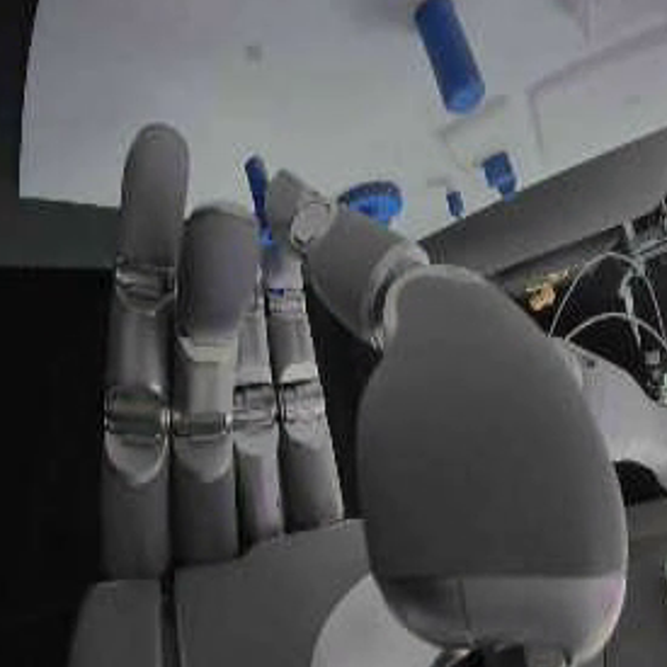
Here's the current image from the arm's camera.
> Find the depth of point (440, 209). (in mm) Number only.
321
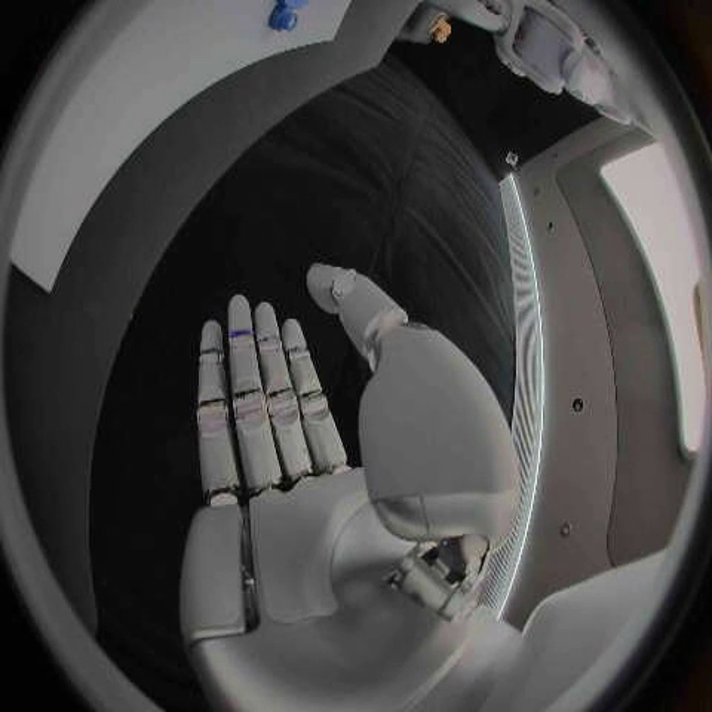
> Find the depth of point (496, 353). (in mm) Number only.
1164
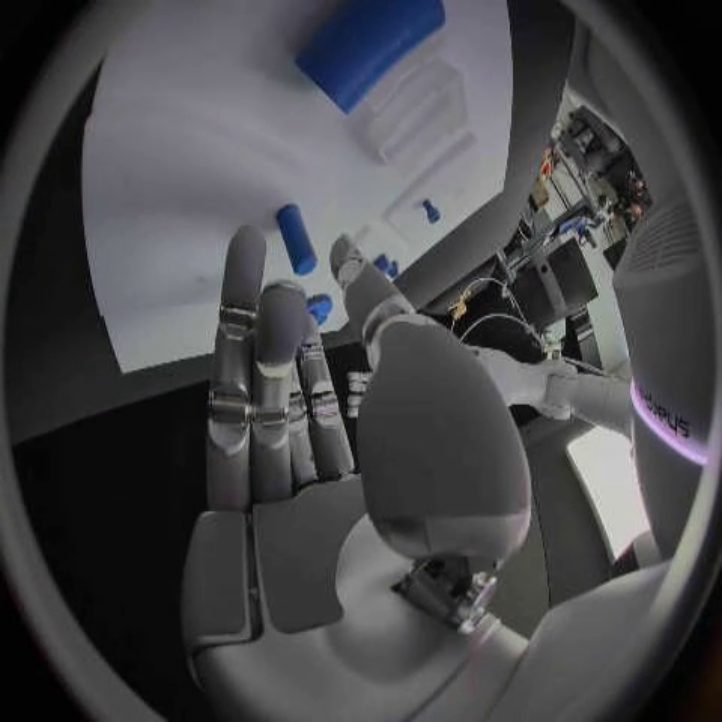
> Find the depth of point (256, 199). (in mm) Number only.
107
